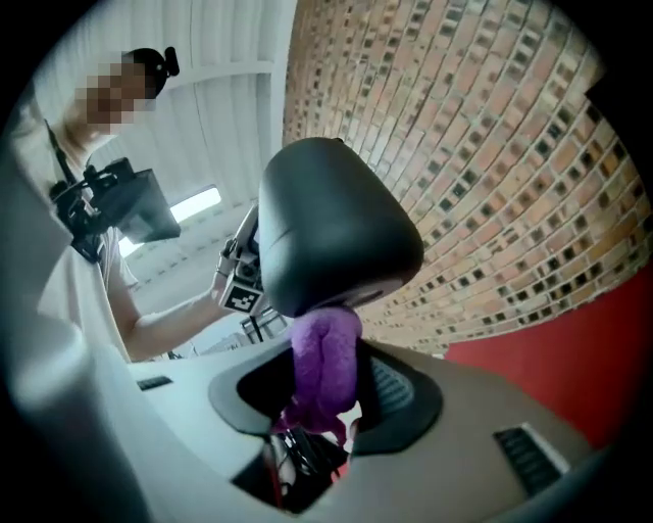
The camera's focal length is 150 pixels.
**Work out how far point (231,208) is from the camera's viewpoint.
(a) 1842 mm (b) 3267 mm**
a

**What's the camera's distance to point (235,319)?
(a) 3442 mm (b) 8918 mm (c) 5540 mm (d) 2138 mm**
a

**Give the depth of point (273,351) relative to the camera.
(a) 74 mm (b) 141 mm**
a

**Can you tell me whether point (238,295) or point (385,158) is closer to the camera?
(a) point (238,295) (b) point (385,158)**
a

**Could you estimate how far point (215,223) is from the camera?
(a) 1773 mm (b) 2701 mm (c) 4115 mm**
a

**how far point (235,319) from point (273,351)
(a) 4311 mm (b) 2382 mm**
a

**Please tell me the depth of point (327,357) as seen from the camera.
(a) 85 mm (b) 52 mm**
a

